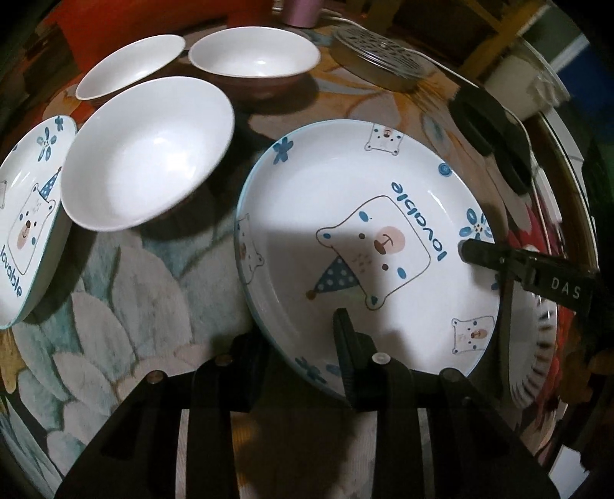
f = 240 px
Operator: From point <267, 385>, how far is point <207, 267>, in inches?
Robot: Roughly 3.2 in in a straight line.
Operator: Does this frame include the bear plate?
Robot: Yes.
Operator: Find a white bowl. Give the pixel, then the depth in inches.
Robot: <147, 152>, 4.9 in
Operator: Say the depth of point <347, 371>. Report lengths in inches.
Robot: Roughly 3.2 in.
